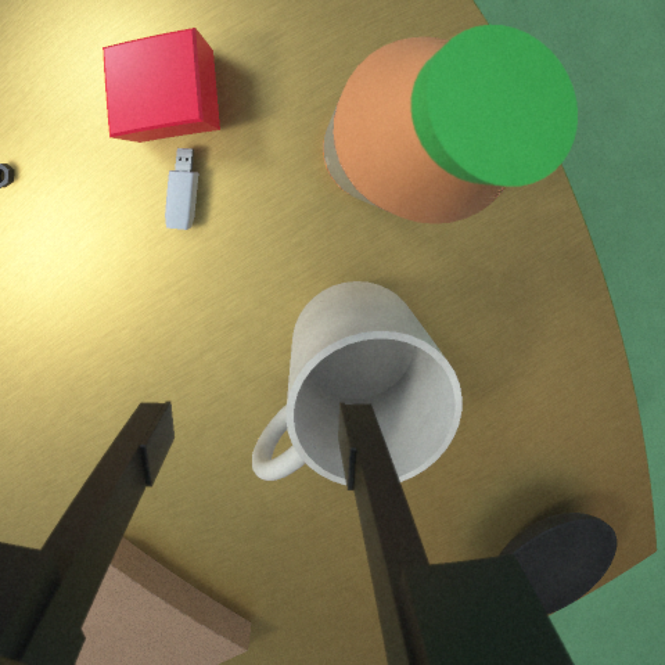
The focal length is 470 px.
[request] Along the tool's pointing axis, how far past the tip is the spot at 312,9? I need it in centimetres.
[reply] 12.9 cm in the pointing direction.
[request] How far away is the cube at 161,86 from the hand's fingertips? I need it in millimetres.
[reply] It's 150 mm.
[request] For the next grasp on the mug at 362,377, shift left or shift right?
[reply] For the mug at 362,377, it's right.
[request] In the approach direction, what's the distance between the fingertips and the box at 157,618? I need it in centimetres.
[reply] 12.3 cm from the fingertips.
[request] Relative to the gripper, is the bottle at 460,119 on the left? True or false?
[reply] False
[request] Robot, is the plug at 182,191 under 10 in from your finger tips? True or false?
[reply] True
